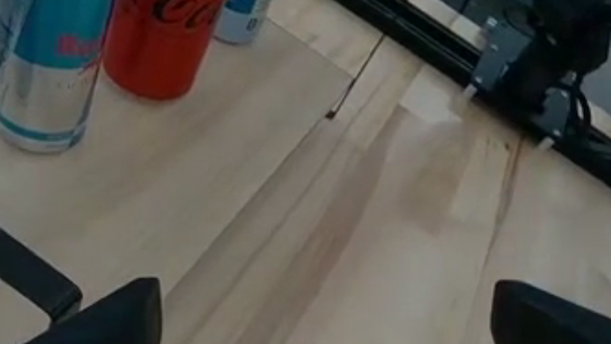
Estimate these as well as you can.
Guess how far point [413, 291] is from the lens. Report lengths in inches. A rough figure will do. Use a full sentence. The estimated depth of point [413, 291] from the camera is 18 in.
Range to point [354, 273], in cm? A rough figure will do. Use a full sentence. Point [354, 273] appears at a camera distance of 45 cm.
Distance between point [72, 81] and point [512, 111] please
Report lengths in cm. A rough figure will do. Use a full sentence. The straight-line distance between point [72, 81] and point [512, 111] is 54 cm.
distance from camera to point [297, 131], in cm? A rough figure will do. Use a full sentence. Measured from the camera, point [297, 131] is 46 cm away.
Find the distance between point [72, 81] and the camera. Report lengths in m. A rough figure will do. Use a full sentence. Along the camera's viewing axis, point [72, 81] is 0.31 m out.
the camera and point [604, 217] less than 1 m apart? Yes.
